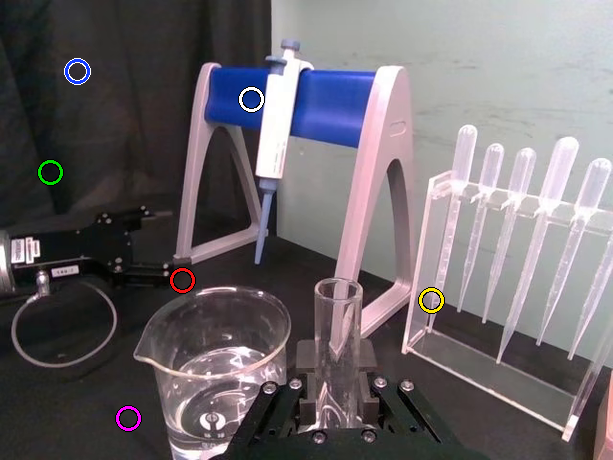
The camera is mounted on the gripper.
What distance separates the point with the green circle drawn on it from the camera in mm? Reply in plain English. About 703 mm.
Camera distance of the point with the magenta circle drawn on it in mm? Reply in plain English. It's roughly 318 mm from the lens.
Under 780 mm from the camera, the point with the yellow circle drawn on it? yep
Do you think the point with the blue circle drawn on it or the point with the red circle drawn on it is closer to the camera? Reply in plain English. The point with the red circle drawn on it is closest.
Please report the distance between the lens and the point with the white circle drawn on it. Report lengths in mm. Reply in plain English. I'd estimate 442 mm.
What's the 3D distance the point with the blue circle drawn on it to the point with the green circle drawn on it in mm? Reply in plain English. Just about 192 mm.
